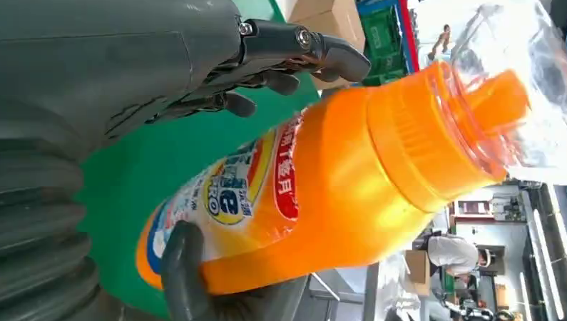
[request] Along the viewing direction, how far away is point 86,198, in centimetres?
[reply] roughly 30.5 centimetres
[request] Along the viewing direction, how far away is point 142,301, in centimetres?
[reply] roughly 34.6 centimetres
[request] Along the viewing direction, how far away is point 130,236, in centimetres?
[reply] roughly 34.0 centimetres
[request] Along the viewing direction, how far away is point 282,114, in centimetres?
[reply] roughly 66.7 centimetres
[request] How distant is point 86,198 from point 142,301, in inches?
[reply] roughly 5.3 inches
